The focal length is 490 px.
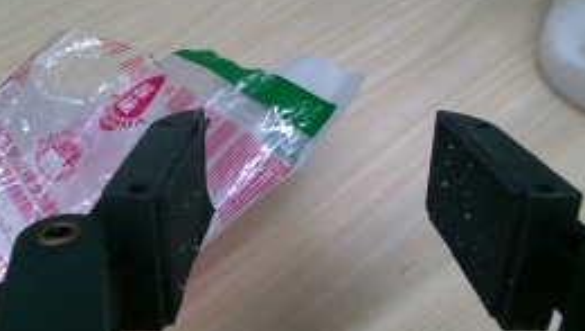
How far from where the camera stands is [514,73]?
0.762ft

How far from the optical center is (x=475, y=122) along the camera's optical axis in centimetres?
10.3

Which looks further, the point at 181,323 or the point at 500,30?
the point at 500,30

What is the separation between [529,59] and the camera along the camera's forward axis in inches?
9.32

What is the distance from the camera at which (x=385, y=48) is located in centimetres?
25.1

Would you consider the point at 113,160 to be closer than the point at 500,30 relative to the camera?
Yes

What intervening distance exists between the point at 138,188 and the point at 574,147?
0.192 meters

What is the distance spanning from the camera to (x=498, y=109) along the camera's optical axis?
220 mm

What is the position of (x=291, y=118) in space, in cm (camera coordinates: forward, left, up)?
(14.8, 0.0, 1.4)

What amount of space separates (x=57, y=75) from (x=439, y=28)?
0.612ft

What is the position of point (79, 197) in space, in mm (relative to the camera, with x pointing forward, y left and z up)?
(161, 70, -10)

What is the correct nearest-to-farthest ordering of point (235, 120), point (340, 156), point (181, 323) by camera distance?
point (235, 120) < point (181, 323) < point (340, 156)

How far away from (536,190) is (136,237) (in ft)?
0.205

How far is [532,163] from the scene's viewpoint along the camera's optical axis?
0.281 ft

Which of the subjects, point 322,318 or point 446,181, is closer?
point 446,181

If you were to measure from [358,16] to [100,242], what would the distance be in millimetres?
230

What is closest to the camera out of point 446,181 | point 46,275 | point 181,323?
point 46,275

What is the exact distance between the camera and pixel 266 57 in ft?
0.839

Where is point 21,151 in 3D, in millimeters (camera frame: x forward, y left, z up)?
(165, 93, 5)

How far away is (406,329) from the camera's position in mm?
168

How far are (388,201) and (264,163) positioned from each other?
0.072 meters

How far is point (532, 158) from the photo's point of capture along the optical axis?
0.287 ft
